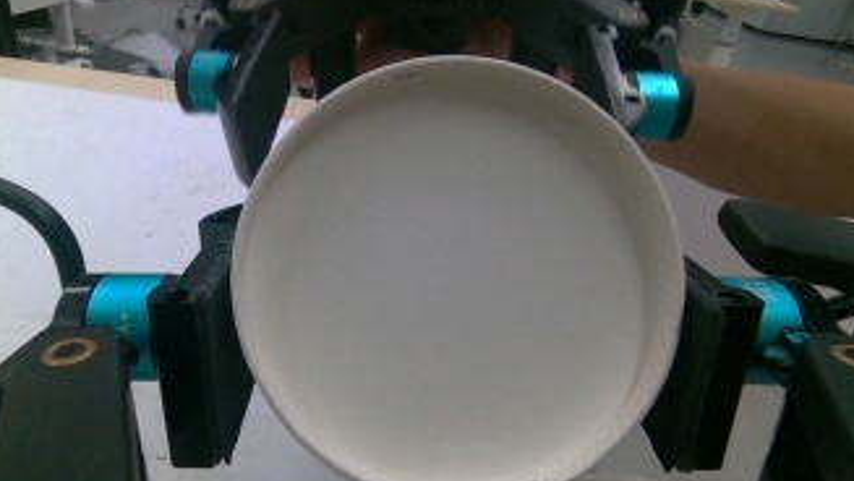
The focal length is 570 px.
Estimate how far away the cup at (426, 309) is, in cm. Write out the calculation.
Real size ~ 5.1 cm
Endpoints: (291, 428), (623, 137)
Apparent size = sqrt((623 - 291)**2 + (428 - 137)**2) = 441 px
Distance = focal length * real size / apparent size = 570 * 5.1 / 441 = 6.6 cm
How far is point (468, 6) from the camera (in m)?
0.166
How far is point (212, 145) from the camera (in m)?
0.486
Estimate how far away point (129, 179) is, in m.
0.416
